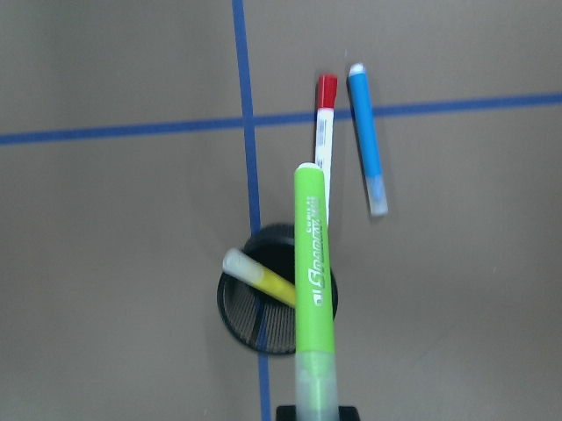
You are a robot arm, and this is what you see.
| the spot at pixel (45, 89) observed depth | 15.3 in |
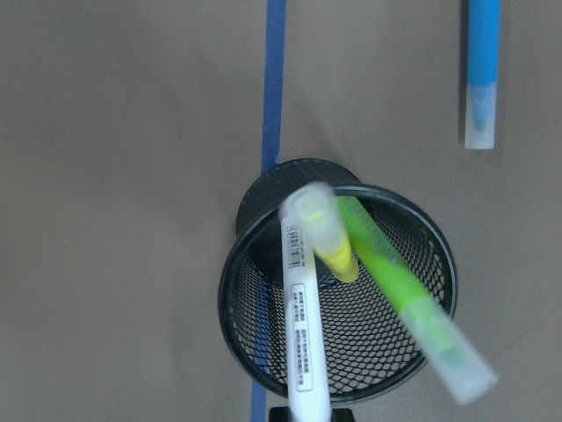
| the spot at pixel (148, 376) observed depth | 10.3 in |
